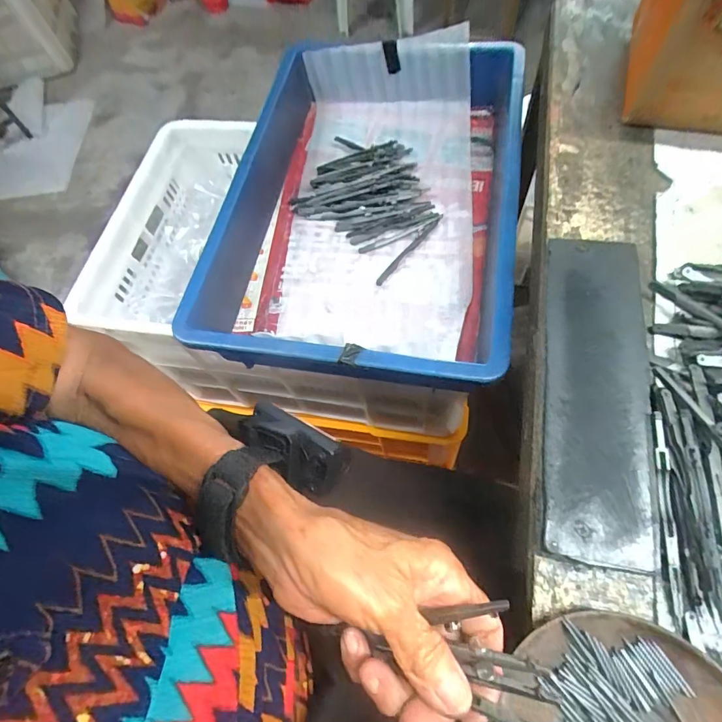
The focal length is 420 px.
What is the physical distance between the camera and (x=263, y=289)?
457mm

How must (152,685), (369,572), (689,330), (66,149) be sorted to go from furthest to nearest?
(66,149)
(689,330)
(152,685)
(369,572)

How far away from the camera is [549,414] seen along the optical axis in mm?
255

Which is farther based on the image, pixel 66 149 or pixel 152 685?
pixel 66 149

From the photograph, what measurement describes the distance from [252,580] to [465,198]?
434mm

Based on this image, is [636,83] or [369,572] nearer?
[369,572]

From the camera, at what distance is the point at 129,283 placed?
564 millimetres

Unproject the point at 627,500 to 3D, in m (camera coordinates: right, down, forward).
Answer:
(0.145, 0.076, 0.230)

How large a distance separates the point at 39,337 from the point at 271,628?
9.42 inches

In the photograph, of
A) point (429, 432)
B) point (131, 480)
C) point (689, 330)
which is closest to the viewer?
point (131, 480)

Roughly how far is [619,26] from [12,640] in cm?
62.9

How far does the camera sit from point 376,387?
20.83 inches

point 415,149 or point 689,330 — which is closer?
point 689,330

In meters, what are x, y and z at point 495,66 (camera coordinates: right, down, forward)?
(0.158, -0.347, 0.495)

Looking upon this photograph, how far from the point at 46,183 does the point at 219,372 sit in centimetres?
127.2

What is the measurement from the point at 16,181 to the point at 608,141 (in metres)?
1.723

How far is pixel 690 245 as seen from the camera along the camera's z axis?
307mm

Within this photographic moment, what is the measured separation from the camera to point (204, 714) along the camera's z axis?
22.3 cm

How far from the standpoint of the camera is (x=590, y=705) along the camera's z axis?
199 mm

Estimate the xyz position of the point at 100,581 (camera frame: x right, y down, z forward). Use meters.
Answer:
(-0.125, 0.106, 0.202)

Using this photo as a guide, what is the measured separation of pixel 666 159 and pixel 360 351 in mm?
289

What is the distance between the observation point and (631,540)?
0.222 meters

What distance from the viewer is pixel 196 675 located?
0.754 ft
